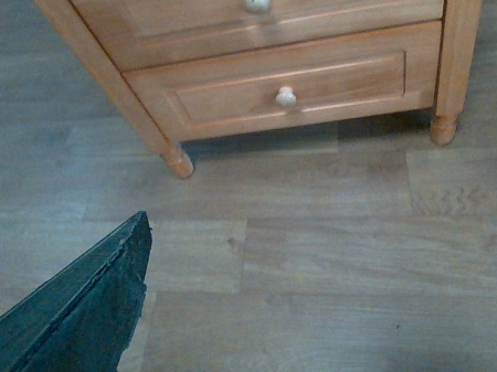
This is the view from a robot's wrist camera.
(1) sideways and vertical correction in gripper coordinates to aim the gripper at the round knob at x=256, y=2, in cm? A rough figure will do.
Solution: 4 centimeters to the left and 4 centimeters down
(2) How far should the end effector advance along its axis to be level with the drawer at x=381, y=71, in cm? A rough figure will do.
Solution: 41 centimeters
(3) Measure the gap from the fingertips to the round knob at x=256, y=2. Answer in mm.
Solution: 351 millimeters
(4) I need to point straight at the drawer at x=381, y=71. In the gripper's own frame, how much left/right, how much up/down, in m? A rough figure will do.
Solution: 0.10 meters to the right and 0.14 meters down
